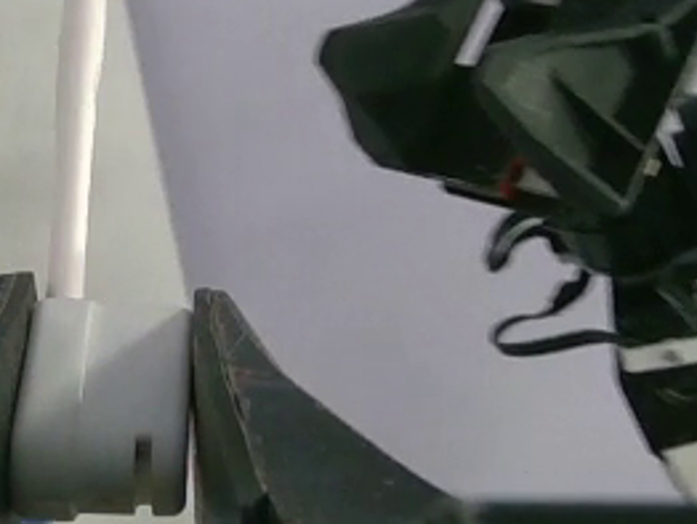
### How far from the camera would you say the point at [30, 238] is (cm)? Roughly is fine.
71

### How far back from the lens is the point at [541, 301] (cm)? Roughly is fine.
91

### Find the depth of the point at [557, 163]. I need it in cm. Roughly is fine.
36

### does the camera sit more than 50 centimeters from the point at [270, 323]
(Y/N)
Y

